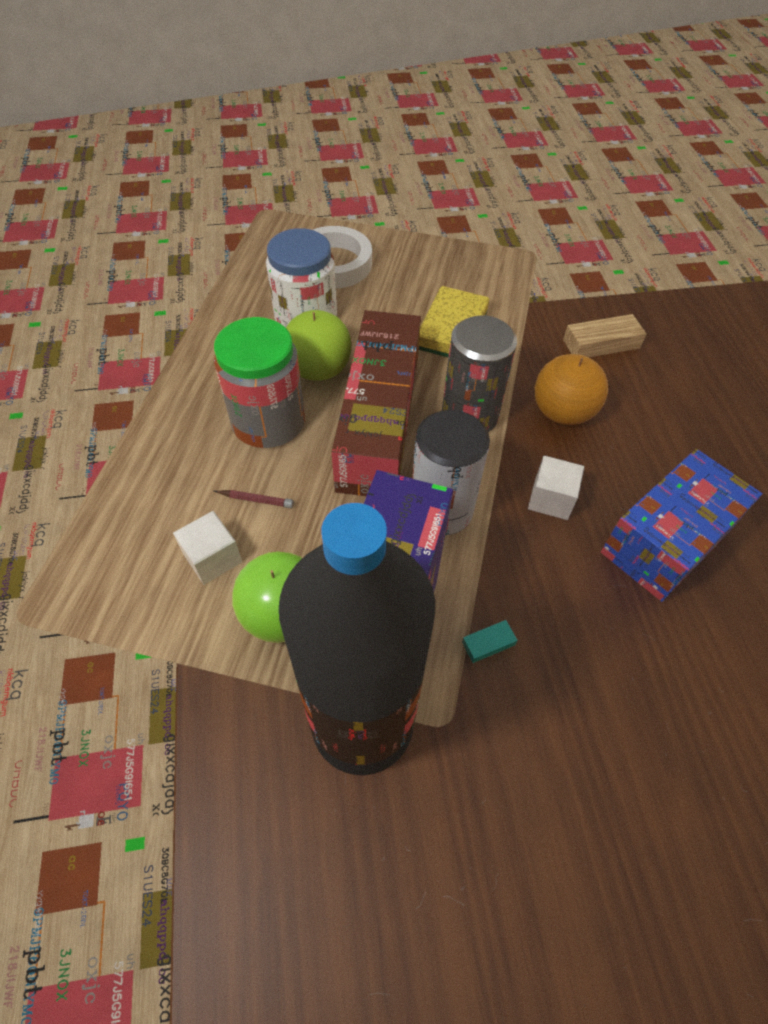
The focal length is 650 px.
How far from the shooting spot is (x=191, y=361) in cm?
79.5

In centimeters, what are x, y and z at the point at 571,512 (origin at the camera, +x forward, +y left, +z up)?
(68.1, -19.7, -0.1)

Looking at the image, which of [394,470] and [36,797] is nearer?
[394,470]

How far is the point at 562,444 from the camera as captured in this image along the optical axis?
0.73 m

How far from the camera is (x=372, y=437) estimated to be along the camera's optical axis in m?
0.64

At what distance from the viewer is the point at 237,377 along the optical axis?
2.085ft

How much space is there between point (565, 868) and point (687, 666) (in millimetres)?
211

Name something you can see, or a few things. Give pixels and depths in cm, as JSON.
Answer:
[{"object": "box", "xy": [376, 401], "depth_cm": 66.8}]

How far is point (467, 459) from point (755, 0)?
3827mm

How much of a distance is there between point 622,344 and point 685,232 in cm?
166.0

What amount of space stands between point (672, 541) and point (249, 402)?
1.394 ft

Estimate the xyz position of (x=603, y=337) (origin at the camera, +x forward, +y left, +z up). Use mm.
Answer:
(794, -268, 213)

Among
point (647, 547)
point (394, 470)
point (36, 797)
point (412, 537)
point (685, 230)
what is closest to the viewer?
point (412, 537)

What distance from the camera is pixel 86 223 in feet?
6.93

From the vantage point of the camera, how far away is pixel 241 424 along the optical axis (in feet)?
2.26

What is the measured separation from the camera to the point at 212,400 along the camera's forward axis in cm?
76.0

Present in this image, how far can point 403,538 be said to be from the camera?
47.5 centimetres

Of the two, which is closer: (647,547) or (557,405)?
(647,547)
